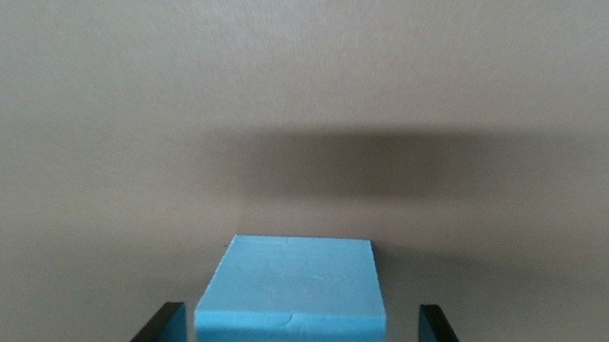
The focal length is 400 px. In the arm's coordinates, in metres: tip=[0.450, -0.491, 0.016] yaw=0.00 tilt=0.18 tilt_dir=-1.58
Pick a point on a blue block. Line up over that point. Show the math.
Blue block: pixel (292, 321)
Going straight down, the gripper lands at: (303, 312)
Offset right in the picture ≈ -0.001 m
Offset up in the picture ≈ 0.024 m (as if seen from straight overhead; perspective puts the point's pixel below the landing spot)
Picture right, in the arm's axes = (cos(yaw), sin(yaw)) = (cos(0.00), sin(0.00)) = (1.000, 0.000)
Picture up, in the arm's axes = (-sin(yaw), cos(yaw)) = (0.000, 1.000)
Move = offset right · picture right + offset up · picture up = -0.001 · (1.000, 0.000) + 0.024 · (0.000, 1.000) = (-0.001, 0.024) m
Target = tip + move = (0.450, -0.491) + (-0.001, 0.024) = (0.449, -0.467) m
Length of the move = √((-0.001)² + 0.024²) = 0.024 m
Lined up to begin with (within 0.02 m)? 0.024 ≥ 0.02, so no
